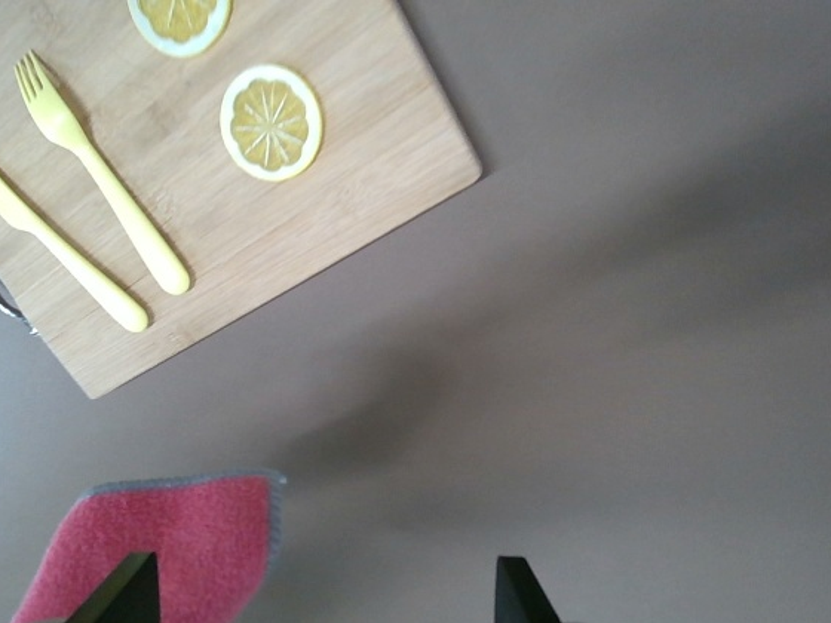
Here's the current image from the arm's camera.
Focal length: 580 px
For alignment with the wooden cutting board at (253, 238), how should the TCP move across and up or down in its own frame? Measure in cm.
Approximately 5.8 cm left and 11.0 cm up.
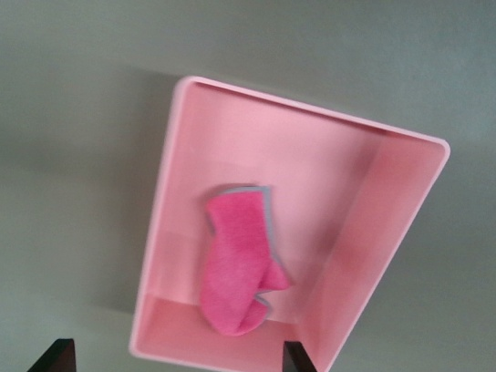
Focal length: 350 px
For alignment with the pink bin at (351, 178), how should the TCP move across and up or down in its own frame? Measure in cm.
Approximately 18.7 cm right and 8.0 cm up.
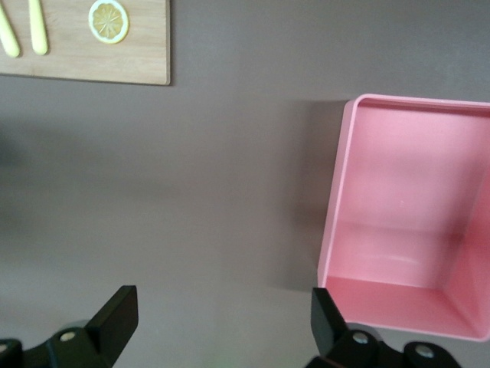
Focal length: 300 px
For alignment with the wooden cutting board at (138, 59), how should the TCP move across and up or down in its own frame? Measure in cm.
Approximately 14.8 cm left and 21.4 cm up.
